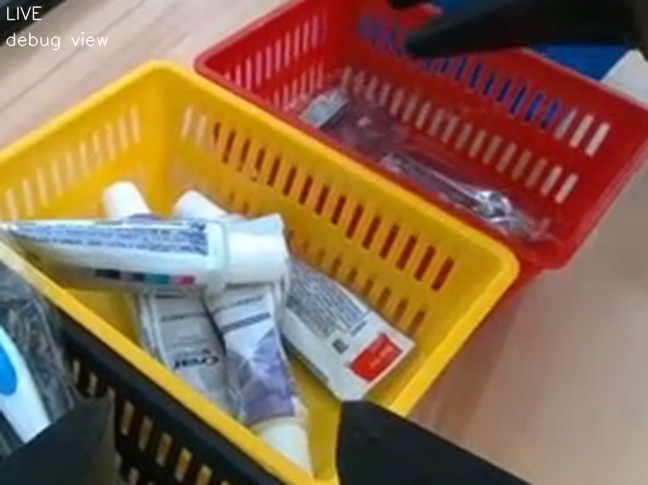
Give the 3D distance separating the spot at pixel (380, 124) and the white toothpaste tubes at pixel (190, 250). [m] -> 0.156 m
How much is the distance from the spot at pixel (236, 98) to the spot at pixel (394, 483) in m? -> 0.224 m
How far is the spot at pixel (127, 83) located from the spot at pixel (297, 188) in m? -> 0.073 m
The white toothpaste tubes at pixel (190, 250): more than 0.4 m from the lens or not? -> no
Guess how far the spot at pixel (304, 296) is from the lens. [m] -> 0.284 m
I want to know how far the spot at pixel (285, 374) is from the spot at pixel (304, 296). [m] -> 0.042 m
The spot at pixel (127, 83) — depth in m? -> 0.287 m
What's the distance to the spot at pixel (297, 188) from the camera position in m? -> 0.291 m
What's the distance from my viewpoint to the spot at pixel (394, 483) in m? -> 0.088 m
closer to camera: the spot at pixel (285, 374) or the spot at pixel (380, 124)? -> the spot at pixel (285, 374)
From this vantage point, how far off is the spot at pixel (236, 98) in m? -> 0.293 m
